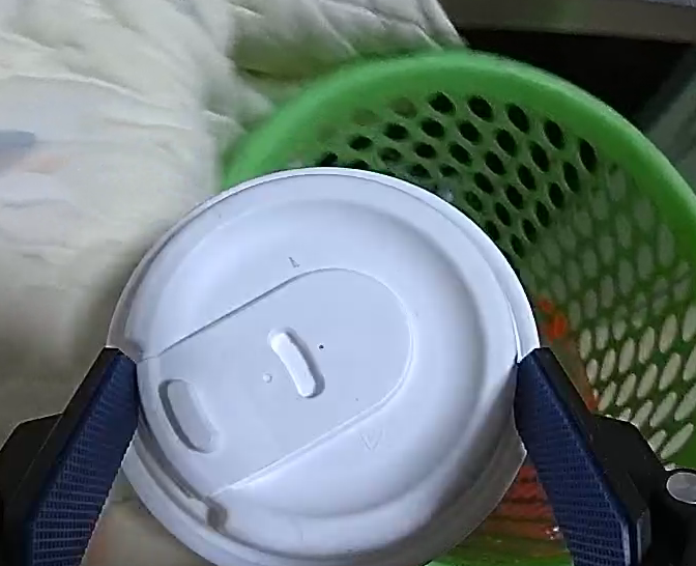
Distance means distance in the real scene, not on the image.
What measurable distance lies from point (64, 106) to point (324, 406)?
0.14 metres

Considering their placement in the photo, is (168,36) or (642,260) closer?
(168,36)

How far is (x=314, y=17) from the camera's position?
0.26 meters

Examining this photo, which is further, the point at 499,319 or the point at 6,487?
the point at 499,319

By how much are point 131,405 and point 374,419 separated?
4.6cm

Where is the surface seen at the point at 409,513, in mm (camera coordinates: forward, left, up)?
(112, -11, -43)

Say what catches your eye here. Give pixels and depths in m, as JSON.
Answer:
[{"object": "white lidded cup", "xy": [323, 377], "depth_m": 0.118}, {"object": "green basket", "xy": [683, 248], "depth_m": 0.317}]

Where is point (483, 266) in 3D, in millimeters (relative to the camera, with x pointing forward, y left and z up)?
(122, -26, 3)

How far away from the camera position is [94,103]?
19.4cm

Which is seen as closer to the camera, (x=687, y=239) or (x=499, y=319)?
(x=499, y=319)

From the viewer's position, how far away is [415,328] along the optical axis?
0.12 m

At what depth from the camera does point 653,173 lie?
0.32 m

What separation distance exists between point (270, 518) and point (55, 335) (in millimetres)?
89

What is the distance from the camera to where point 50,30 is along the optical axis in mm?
200

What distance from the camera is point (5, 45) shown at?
19.6 cm

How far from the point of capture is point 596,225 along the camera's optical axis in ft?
1.21

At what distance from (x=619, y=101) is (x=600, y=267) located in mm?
132

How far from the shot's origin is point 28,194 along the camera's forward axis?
178mm
